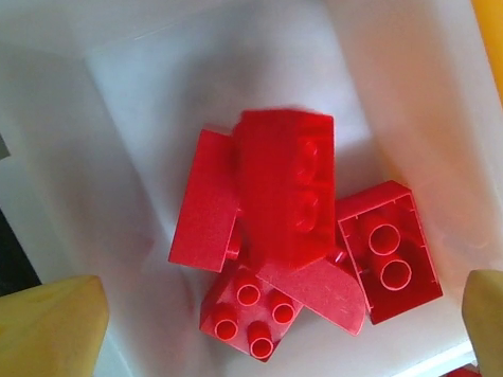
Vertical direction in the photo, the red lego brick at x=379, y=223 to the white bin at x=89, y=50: up.
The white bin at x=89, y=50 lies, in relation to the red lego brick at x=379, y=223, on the left side of it in the image.
